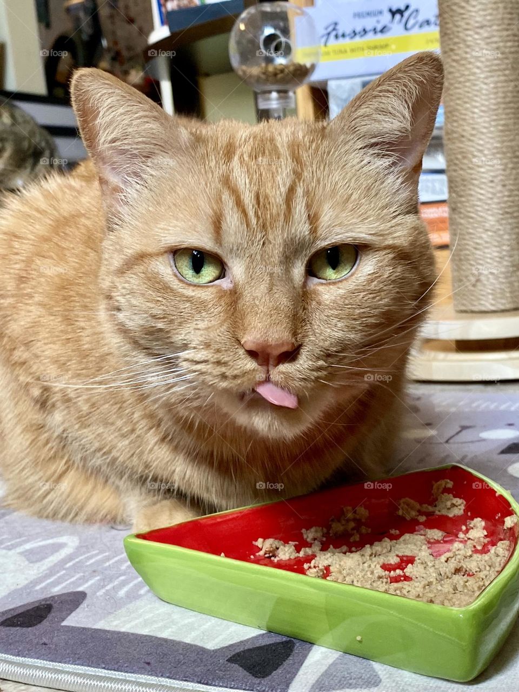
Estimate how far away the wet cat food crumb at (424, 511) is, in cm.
24.1
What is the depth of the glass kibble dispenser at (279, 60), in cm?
58.7
